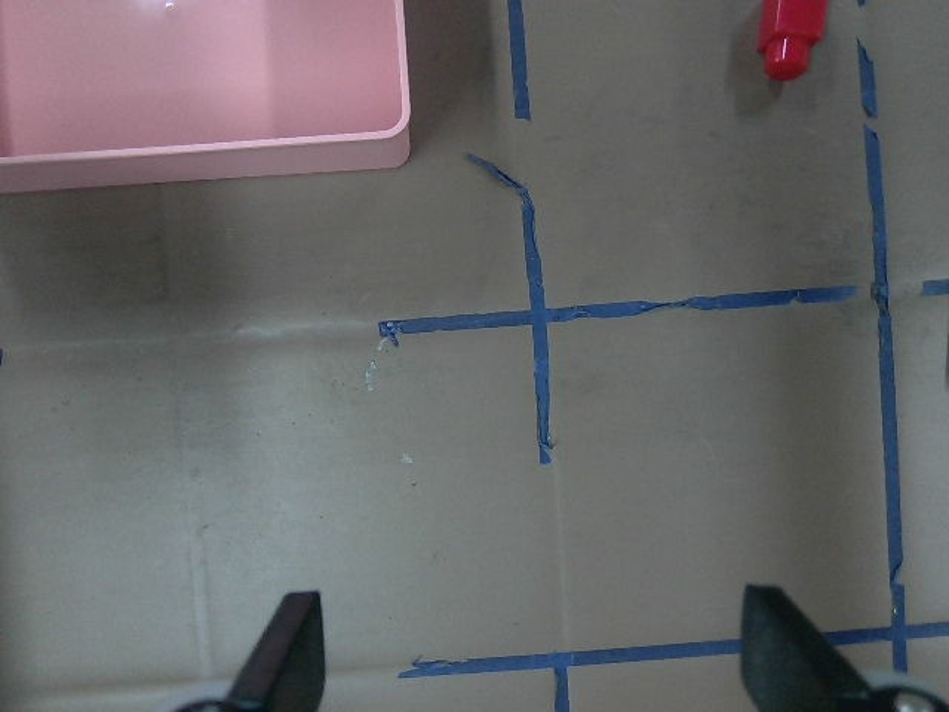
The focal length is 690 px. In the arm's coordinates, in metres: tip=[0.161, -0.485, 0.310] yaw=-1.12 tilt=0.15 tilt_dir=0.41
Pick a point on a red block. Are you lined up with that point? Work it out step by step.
Red block: at (785, 40)
Spot straight below the gripper: (495, 457)
Offset right in the picture ≈ 0.192 m
Offset up in the picture ≈ 0.267 m
Picture right, in the arm's axes = (cos(yaw), sin(yaw)) = (cos(-1.12), sin(-1.12)) = (0.436, -0.900)
Picture up, in the arm's axes = (-sin(yaw), cos(yaw)) = (0.900, 0.436)
Move = offset right × picture right + offset up × picture up = 0.192 × (0.436, -0.900) + 0.267 × (0.900, 0.436) = (0.324, -0.056) m
Target = tip + move = (0.161, -0.485) + (0.324, -0.056) = (0.485, -0.541) m
Distance to move = √(0.324² + (-0.056)²) = 0.329 m
Lined up (within 0.02 m)? 0.329 ≥ 0.02, so no
